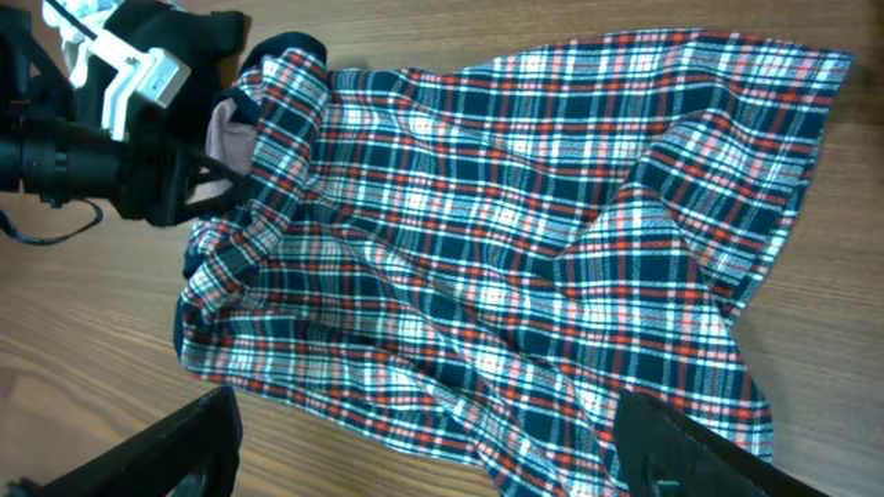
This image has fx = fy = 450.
depth of the plaid cloth at pixel <489, 261> (m)	0.385
gripper lateral delta to the plaid cloth at pixel <489, 261> (m; use signs: + is right)	0.042
